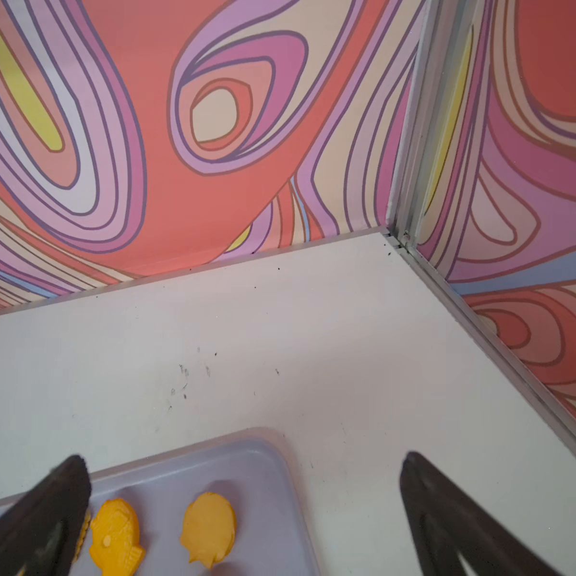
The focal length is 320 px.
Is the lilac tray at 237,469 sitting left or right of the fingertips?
Left

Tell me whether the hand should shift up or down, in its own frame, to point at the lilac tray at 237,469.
Down

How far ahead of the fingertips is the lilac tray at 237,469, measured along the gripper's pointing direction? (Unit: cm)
12 cm

